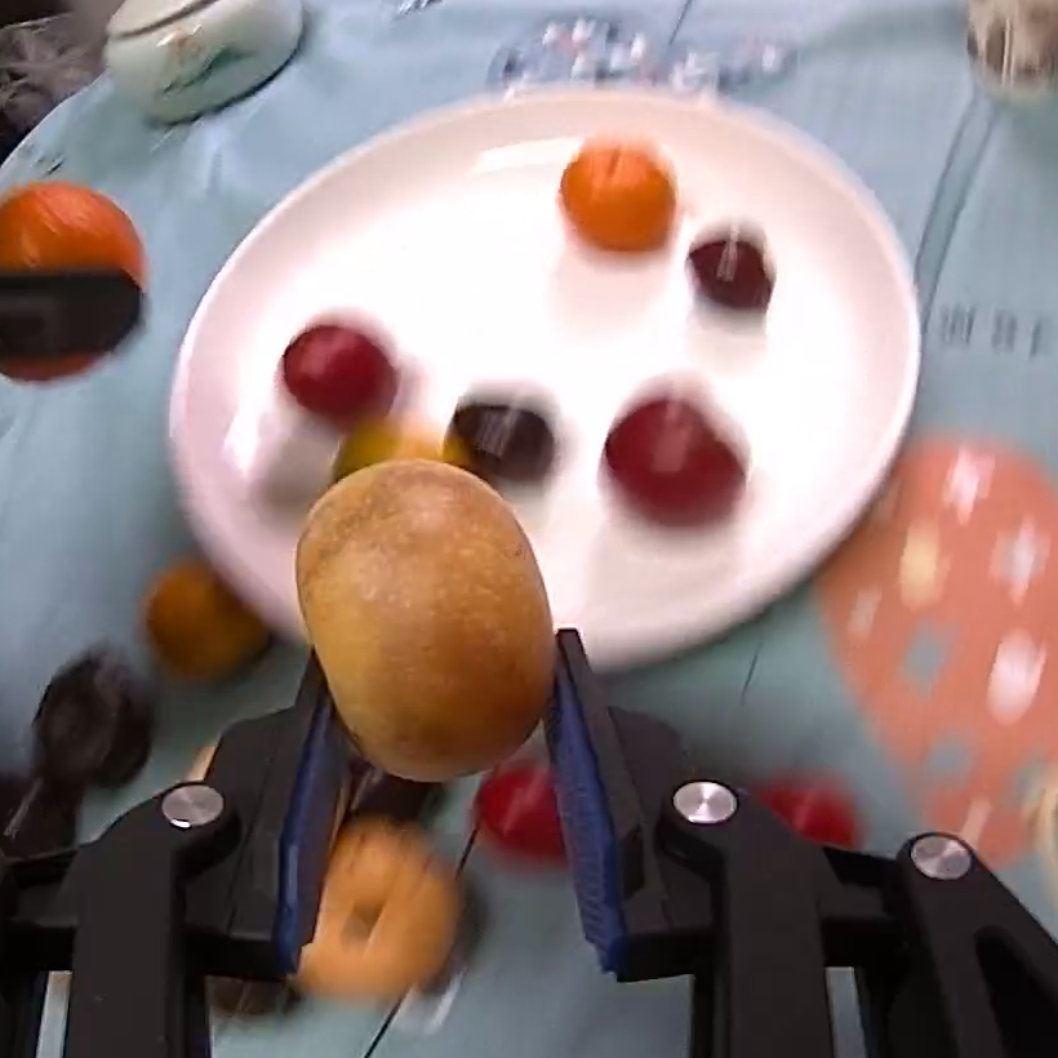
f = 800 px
Question: the tan oval fruit at (422, 592), width
Reply in plain English.
Answer: About 31 mm across.

Question: Tell me the distance between the camera and the plate. Reply in plain English.
Answer: That's 325 mm.

Question: Please report the distance between the lens and the tan oval fruit at (422, 592). Reply in plain English.
Answer: It's roughly 95 mm from the lens.

Question: How far does the tan oval fruit at (422, 592) extend at its longest? Reply in plain English.
Answer: About 44 mm, I think.

